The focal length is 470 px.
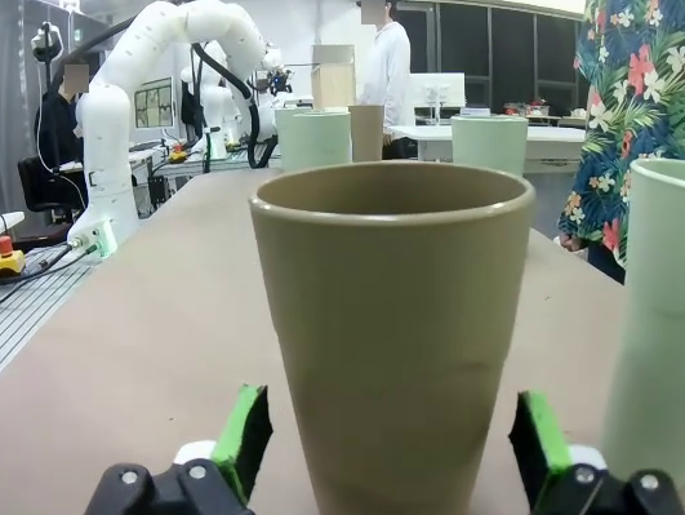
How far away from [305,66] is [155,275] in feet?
17.14

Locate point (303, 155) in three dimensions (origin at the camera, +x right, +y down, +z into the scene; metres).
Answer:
(-0.058, -0.151, 0.675)

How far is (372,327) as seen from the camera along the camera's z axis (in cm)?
11.4

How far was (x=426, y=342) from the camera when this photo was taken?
0.378 feet

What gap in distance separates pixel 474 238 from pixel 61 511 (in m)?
0.25

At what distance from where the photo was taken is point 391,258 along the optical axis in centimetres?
10.6

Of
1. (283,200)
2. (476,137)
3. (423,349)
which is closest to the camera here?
(423,349)

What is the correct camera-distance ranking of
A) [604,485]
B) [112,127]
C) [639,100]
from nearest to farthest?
[604,485] < [639,100] < [112,127]

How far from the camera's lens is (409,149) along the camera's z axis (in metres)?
2.08

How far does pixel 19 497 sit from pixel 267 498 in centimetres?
15.2

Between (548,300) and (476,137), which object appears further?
(476,137)

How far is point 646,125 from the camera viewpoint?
57.7cm

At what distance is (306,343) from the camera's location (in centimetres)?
12.7

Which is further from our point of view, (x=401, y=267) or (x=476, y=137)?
(x=476, y=137)

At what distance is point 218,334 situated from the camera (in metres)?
0.38

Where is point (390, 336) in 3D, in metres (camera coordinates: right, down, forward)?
(0.012, 0.020, 0.115)

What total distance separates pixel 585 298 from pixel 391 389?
14.11 inches

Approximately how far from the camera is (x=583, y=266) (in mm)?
481

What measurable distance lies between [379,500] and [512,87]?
6.30m

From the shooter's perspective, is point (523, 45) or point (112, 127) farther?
point (523, 45)

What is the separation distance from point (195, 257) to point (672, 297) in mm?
533

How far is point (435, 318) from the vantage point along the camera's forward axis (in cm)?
11.3

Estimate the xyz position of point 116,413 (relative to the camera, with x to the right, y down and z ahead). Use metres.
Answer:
(-0.156, 0.107, 0.280)
